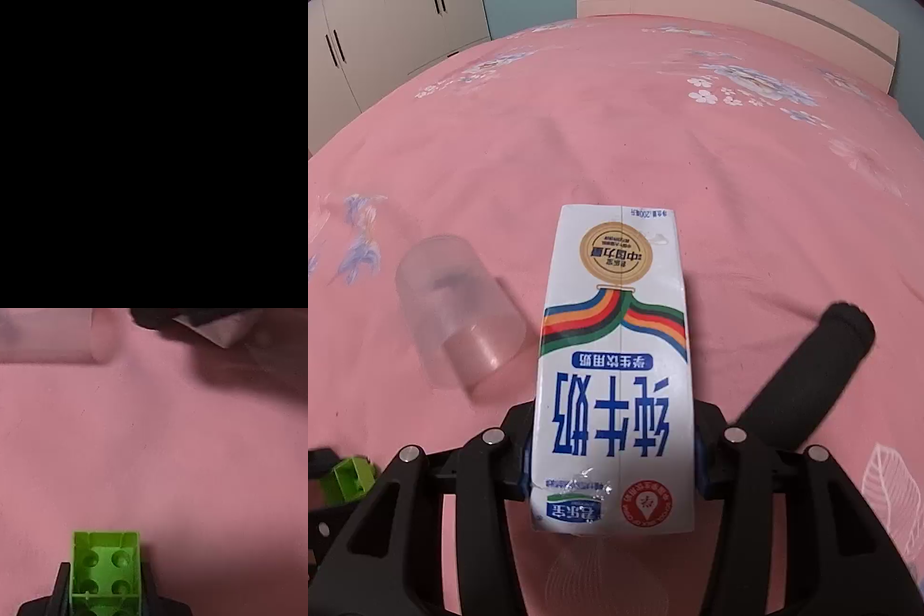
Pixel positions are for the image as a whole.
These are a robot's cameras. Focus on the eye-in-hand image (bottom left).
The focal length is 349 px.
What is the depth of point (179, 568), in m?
0.115
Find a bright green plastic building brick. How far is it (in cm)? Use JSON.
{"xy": [105, 600], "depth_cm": 9.6}
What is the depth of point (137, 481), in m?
0.129
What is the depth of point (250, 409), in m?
0.143
